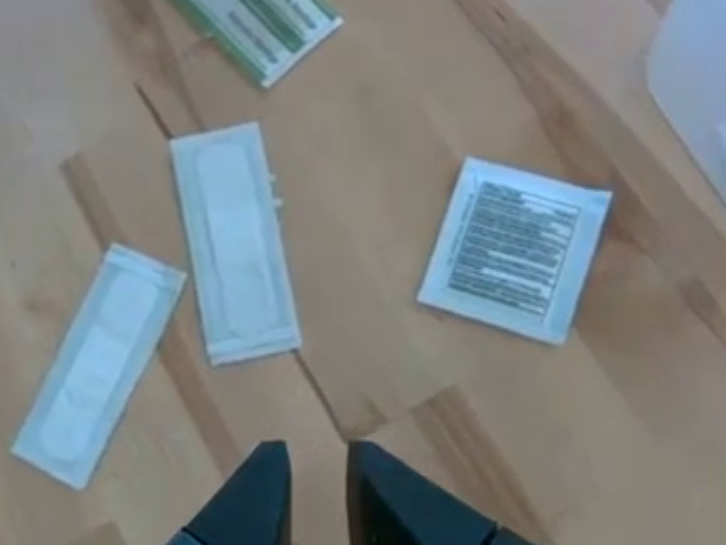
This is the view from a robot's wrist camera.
Operator: Find the true width of the white strip at pixel [108, 348]. No need to be exact. Reply in plain English.
Robot: The real-world width of the white strip at pixel [108, 348] is close to 33 millimetres.
Operator: How long is the white strip at pixel [108, 348], measured along its longest visible side? No need to be exact. Reply in plain English.
Robot: Measured along its longest side, the white strip at pixel [108, 348] is about 90 millimetres.
Operator: Please compute the straight-line distance between the white strip at pixel [108, 348] and the green-and-white strip at pixel [266, 22]. No need to be exact. Reply in plain English.
Robot: Straight-line distance, the white strip at pixel [108, 348] to the green-and-white strip at pixel [266, 22]: 142 millimetres.
Operator: The white strip at pixel [108, 348] is how far from the camera? No need to be exact. Reply in plain English.
Robot: The white strip at pixel [108, 348] has a depth from the camera of 260 millimetres.
